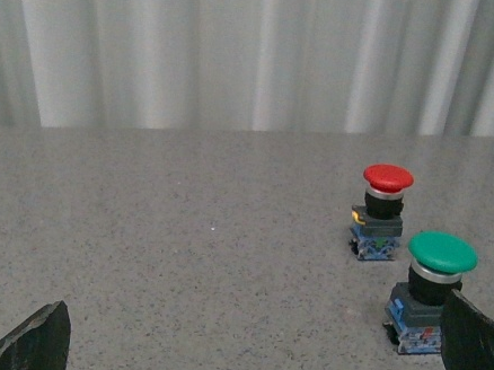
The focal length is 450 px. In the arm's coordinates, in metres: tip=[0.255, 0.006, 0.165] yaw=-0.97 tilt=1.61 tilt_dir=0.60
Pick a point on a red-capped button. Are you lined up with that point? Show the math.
Red-capped button: at (388, 177)
Where the gripper would land if it went straight down: below the image
Offset right in the image ≈ 0.138 m
Offset up in the image ≈ 0.247 m
Image right, in the arm's axes = (cos(yaw), sin(yaw)) = (cos(-0.97), sin(-0.97)) = (0.565, -0.825)
Image up, in the arm's axes = (-sin(yaw), cos(yaw)) = (0.825, 0.565)
Move = offset right × image right + offset up × image up = 0.138 × (0.565, -0.825) + 0.247 × (0.825, 0.565) = (0.282, 0.026) m
New position = tip + move = (0.255, 0.006) + (0.282, 0.026) = (0.537, 0.032) m
Length of the move = √(0.282² + 0.026²) = 0.283 m
Lined up (within 0.02 m)? 0.283 ≥ 0.02, so no
